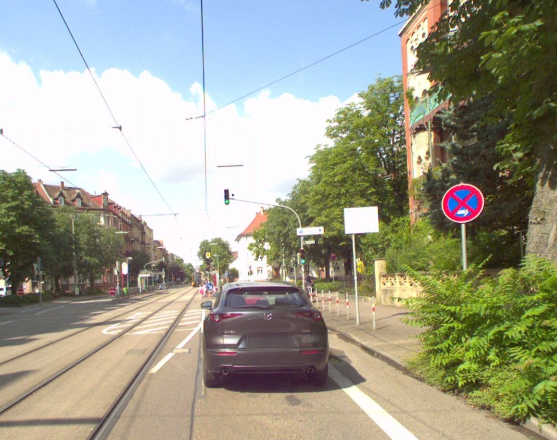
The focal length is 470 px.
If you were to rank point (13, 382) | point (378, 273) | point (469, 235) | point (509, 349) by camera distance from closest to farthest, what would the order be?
point (509, 349)
point (13, 382)
point (469, 235)
point (378, 273)

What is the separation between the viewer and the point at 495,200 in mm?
11130

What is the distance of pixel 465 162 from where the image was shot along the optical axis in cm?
1093

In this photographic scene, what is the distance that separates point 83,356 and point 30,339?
485 cm

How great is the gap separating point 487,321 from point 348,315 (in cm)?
1113

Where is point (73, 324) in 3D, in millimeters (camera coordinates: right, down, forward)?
(-8126, 4072, 17428)

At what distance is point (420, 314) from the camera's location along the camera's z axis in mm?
6994

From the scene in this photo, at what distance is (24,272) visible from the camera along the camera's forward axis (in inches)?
1747

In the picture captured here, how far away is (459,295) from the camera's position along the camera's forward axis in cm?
664

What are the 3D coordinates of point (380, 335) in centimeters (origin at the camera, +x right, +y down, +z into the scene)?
(256, 294, 1197)

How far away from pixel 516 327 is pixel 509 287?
1085 millimetres

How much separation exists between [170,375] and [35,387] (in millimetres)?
2051

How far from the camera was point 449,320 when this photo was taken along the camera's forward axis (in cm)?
702

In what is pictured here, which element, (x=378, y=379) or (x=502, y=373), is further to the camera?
(x=378, y=379)

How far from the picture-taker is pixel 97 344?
1120 centimetres

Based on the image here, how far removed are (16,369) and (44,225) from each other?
42.8 metres

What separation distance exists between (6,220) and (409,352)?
4378 centimetres

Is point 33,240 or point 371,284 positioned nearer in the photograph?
point 371,284

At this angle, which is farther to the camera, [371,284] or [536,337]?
[371,284]

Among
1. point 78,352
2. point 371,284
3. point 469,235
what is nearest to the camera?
point 78,352

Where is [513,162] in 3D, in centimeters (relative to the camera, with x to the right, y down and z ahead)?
(304, -70, 659)

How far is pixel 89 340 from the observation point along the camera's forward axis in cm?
1199

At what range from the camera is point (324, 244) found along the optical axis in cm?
4559
